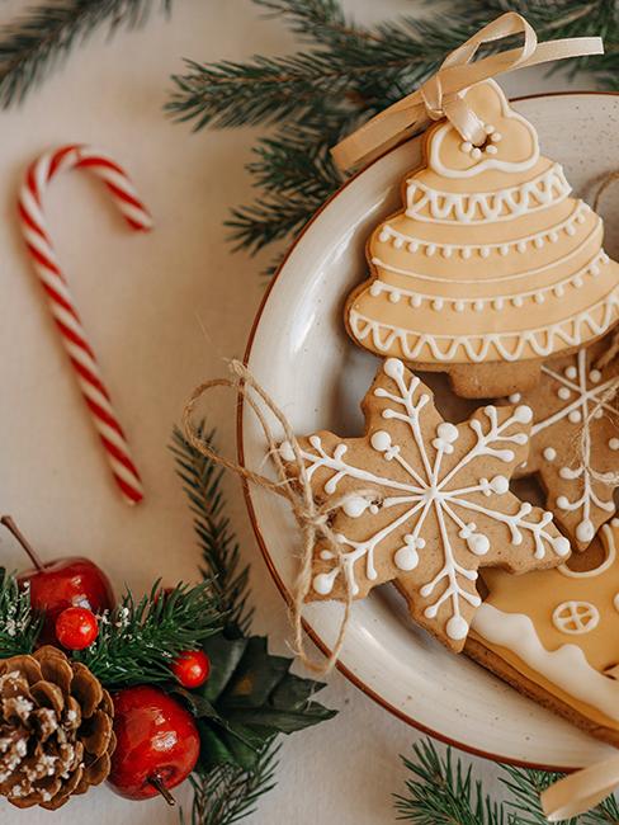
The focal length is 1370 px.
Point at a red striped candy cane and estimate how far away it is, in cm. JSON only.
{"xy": [65, 295], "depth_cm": 54.5}
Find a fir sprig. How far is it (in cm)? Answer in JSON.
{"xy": [213, 531], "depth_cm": 52.7}
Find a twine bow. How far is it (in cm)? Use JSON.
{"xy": [287, 491], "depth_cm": 45.6}
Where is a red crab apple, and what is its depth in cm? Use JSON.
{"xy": [151, 744], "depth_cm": 47.0}
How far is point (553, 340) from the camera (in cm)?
47.1
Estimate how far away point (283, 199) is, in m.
0.545
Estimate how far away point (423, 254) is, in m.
0.470
